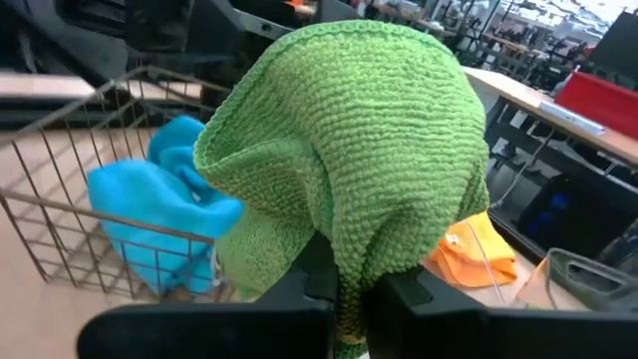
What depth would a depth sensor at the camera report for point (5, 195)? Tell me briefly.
Maybe 21.3 cm.
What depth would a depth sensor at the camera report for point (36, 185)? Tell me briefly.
Maybe 37.3 cm.
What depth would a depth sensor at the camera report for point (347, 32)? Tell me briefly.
Maybe 8.8 cm.
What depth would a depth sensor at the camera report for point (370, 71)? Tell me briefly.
Maybe 8.5 cm.
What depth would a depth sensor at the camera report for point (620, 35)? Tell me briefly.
Maybe 261.4 cm.
